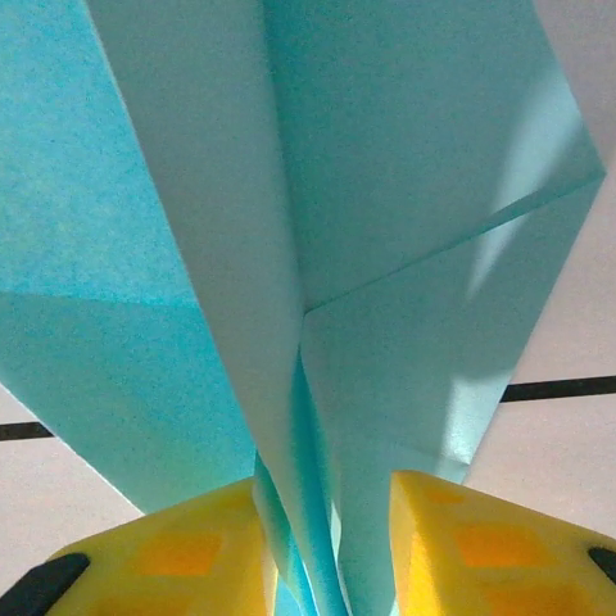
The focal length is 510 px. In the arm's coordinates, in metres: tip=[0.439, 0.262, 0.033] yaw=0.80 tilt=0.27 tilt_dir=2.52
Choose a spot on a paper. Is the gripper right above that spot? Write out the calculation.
Paper: pixel (375, 170)
Spot straight below the gripper: (335, 462)
Offset right in the picture ≈ 0.008 m
Offset up in the picture ≈ 0.059 m
Picture right, in the arm's axes = (cos(yaw), sin(yaw)) = (cos(0.80), sin(0.80)) = (0.697, 0.717)
Picture up, in the arm's axes = (-sin(yaw), cos(yaw)) = (-0.717, 0.697)
Move = offset right × picture right + offset up × picture up = 0.008 × (0.697, 0.717) + 0.059 × (-0.717, 0.697) = (-0.037, 0.047) m
New position = tip + move = (0.439, 0.262) + (-0.037, 0.047) = (0.402, 0.309) m
Distance to move = √((-0.037)² + 0.047²) = 0.060 m
Lined up (within 0.02 m)? 0.060 ≥ 0.02, so no
